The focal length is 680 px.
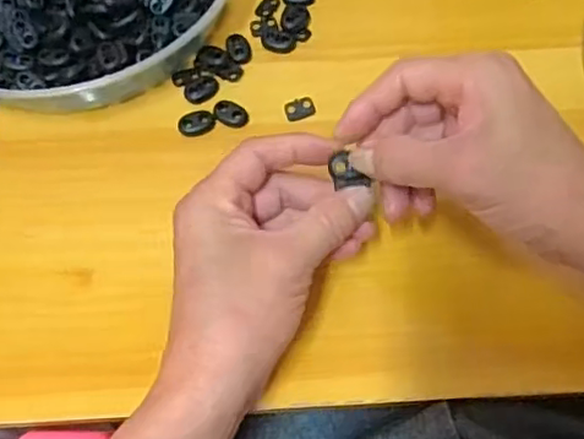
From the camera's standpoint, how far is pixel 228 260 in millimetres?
305

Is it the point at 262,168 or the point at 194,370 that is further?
the point at 262,168

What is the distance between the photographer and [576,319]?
0.365 metres

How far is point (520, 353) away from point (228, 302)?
0.546ft

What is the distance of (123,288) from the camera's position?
39.6 cm

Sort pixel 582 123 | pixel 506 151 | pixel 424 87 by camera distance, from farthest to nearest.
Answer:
1. pixel 582 123
2. pixel 424 87
3. pixel 506 151

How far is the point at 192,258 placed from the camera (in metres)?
0.309

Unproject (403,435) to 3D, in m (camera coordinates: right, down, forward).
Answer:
(0.056, 0.109, 0.340)

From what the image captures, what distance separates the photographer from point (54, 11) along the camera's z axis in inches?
17.29

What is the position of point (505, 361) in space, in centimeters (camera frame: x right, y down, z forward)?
(11.4, 7.6, 35.9)

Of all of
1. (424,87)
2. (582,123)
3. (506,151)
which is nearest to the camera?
(506,151)

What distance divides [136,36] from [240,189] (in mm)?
158

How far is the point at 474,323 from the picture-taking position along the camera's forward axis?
365mm

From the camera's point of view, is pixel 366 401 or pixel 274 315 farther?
pixel 366 401

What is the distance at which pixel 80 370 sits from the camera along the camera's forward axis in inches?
14.98

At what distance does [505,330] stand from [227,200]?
16.7 centimetres

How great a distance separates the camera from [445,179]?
0.970 ft

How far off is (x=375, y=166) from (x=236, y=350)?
0.355 ft

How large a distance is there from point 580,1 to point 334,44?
16.3cm

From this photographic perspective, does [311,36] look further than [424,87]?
Yes

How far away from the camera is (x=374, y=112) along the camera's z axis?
33.5 cm

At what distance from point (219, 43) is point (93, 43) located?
7.8 cm

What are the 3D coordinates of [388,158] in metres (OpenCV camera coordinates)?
(0.045, -0.028, 0.317)
